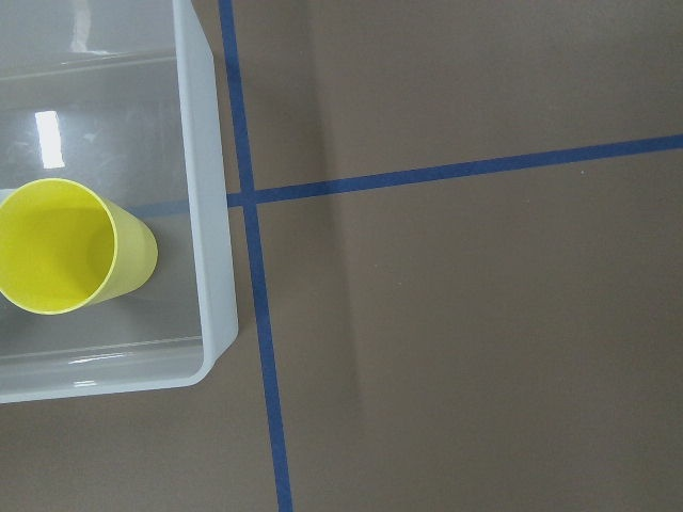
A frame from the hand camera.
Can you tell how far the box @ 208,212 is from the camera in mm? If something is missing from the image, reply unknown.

293 millimeters

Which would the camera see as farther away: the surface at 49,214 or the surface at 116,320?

The surface at 116,320

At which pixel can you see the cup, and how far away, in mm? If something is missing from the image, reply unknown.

65,248, 330 millimeters

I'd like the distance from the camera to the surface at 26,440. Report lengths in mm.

353 millimeters

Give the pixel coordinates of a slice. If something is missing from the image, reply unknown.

unknown

